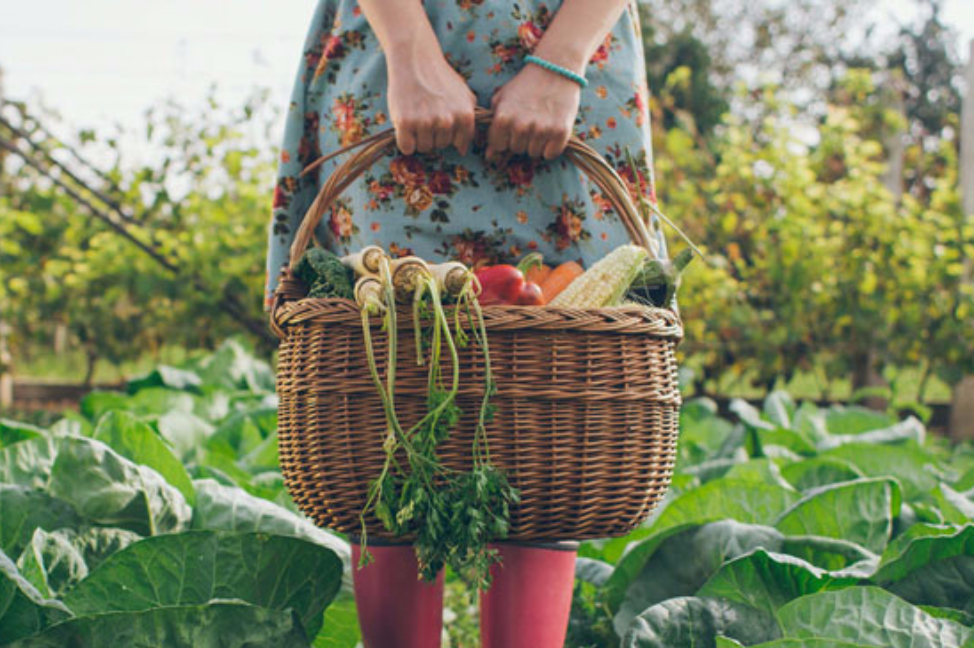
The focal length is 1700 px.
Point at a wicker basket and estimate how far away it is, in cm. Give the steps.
Position in the image: (542, 395)
Opposite edges: (279, 370), (678, 416)
Apparent size = √((678 − 279)² + (416 − 370)²) = 402 px
True size ≈ 39.7 cm
Depth = focal length × true size ÷ apparent size = 1700 × 39.7 ÷ 402 = 167.9 cm
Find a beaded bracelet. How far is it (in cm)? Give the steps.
Position in the image: (557, 70)
Opposite edges: (525, 55), (587, 82)
Apparent size = √((587 − 525)² + (82 − 55)²) = 68 px
True size ≈ 7.0 cm
Depth = focal length × true size ÷ apparent size = 1700 × 7.0 ÷ 68 = 175.0 cm
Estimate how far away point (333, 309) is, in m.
1.657
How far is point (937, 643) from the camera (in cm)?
155.2
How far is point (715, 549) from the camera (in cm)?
198.6
